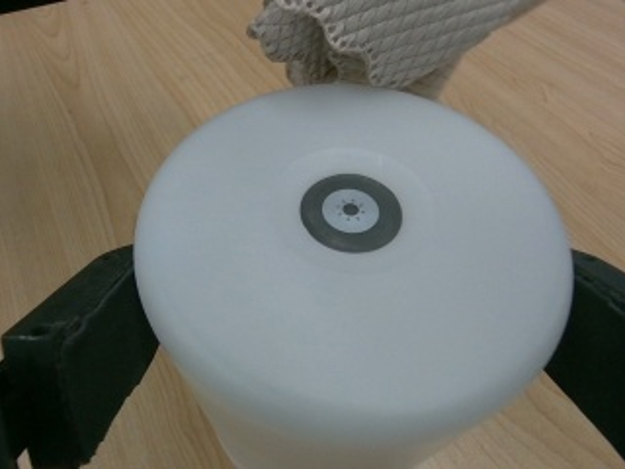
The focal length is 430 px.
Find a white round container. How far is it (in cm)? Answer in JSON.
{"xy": [354, 264], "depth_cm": 6.8}
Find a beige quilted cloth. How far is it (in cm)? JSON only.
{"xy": [381, 43], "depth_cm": 10.0}
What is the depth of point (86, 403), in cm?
6.4
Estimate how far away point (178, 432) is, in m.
0.168
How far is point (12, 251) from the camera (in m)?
0.219
